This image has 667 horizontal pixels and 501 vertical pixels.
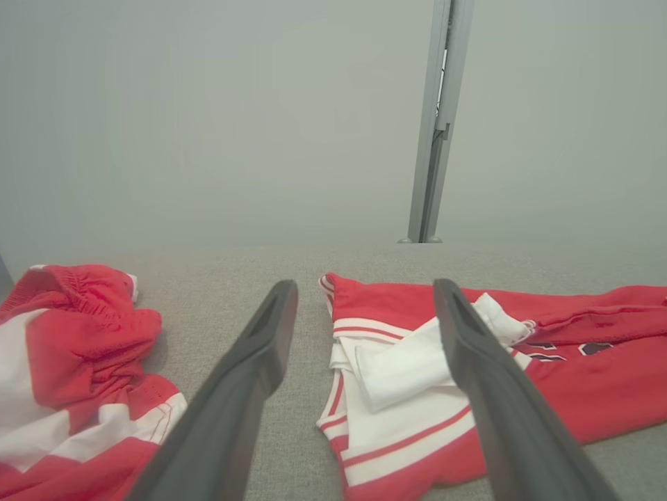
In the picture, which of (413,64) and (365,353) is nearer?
(365,353)

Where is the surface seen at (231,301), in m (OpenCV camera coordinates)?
(-0.099, 0.050, 0.342)

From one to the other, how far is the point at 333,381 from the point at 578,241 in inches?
33.58

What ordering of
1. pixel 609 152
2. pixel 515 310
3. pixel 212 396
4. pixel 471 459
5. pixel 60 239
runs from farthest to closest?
1. pixel 60 239
2. pixel 609 152
3. pixel 515 310
4. pixel 471 459
5. pixel 212 396

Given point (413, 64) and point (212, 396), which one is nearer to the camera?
point (212, 396)

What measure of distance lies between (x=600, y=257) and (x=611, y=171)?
0.456 metres

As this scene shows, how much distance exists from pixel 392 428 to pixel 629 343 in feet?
0.733

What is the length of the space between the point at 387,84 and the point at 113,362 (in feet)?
2.102

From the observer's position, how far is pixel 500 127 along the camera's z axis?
708 millimetres

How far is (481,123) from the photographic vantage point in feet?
2.316

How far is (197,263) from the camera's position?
43.0cm

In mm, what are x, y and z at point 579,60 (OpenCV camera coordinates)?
(495, -386, 644)

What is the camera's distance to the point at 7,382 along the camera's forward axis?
0.196 meters

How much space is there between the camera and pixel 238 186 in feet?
2.497

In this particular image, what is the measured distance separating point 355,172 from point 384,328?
0.534 metres

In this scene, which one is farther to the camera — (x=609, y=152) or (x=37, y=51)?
(x=609, y=152)

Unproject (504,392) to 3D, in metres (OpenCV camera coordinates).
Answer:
(0.033, 0.028, 0.062)

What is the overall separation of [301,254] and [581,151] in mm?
702

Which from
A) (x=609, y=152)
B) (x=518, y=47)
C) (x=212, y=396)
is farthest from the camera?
(x=609, y=152)

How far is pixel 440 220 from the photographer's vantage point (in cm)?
80.7

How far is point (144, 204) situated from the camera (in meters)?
0.779

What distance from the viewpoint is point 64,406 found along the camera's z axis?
0.679 ft

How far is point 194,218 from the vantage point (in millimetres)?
793
